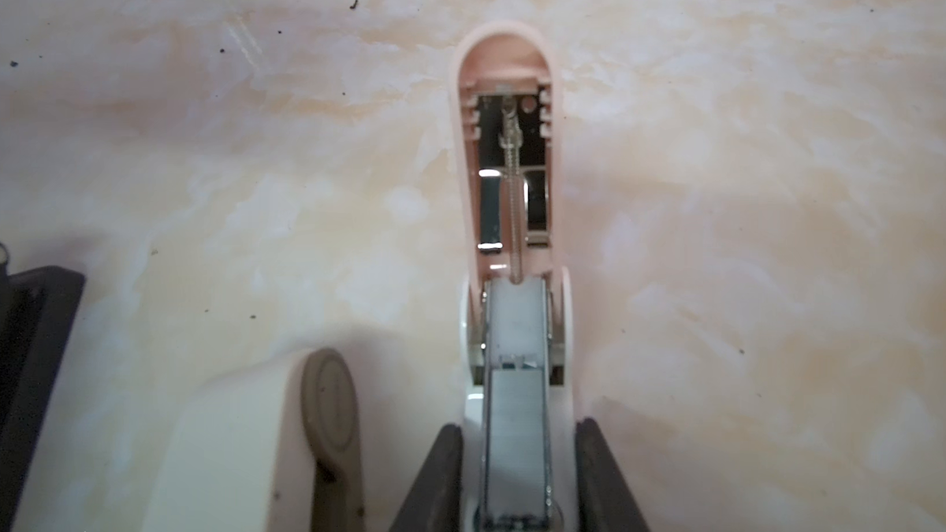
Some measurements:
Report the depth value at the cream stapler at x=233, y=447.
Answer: 7.4 cm, roughly.
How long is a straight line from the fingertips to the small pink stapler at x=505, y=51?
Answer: Roughly 8.3 cm.
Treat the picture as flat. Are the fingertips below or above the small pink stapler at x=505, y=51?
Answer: In the picture, the fingertips are below the small pink stapler at x=505, y=51.
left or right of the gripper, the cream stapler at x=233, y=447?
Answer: Going by the photo, left.
